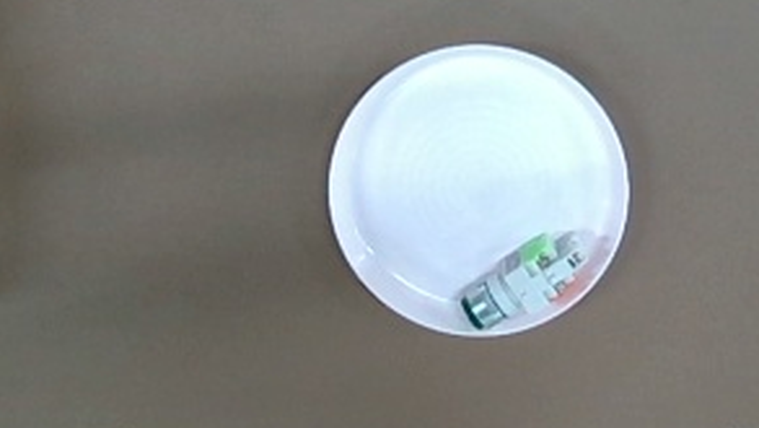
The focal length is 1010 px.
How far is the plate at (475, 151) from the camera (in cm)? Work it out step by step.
Actual size: about 18.4 cm
Opposite edges: (330, 190), (628, 190)
Size in the image = 628 - 330 = 298 px
Depth = focal length * actual size / size in the image = 1010 * 18.4 / 298 = 62.4 cm
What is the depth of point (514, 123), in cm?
62.2
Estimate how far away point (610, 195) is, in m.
0.62
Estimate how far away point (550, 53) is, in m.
0.62
